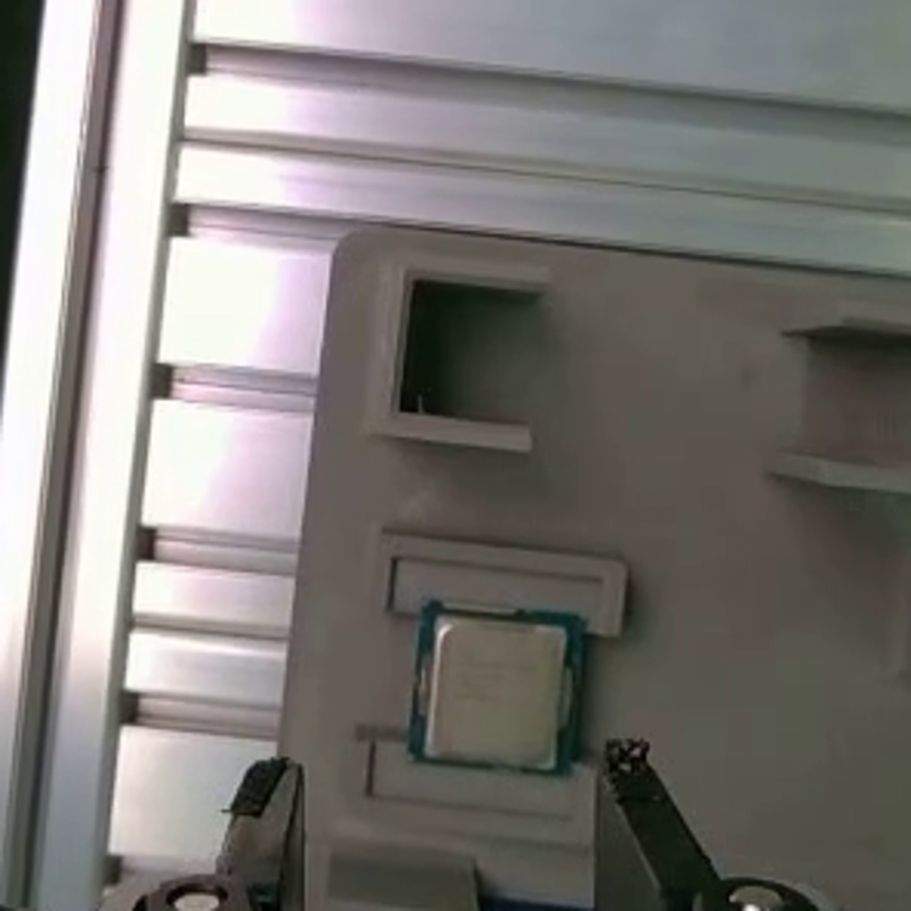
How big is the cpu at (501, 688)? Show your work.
Real size ≈ 3.7 cm
Endpoints: (418, 680), (580, 697)
Apparent size = √((580 - 418)² + (697 - 680)²) = 163 px
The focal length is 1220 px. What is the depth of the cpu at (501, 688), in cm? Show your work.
Distance from the camera = focal length · real size / apparent size = 1220 · 3.7 / 163 = 27.7 cm
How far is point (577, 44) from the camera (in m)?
0.300
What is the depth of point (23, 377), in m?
0.298
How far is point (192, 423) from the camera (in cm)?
29.8
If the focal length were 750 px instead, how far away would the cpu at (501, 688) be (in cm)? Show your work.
Distance from the camera = focal length · real size / apparent size = 750 · 3.7 / 163 = 17.0 cm
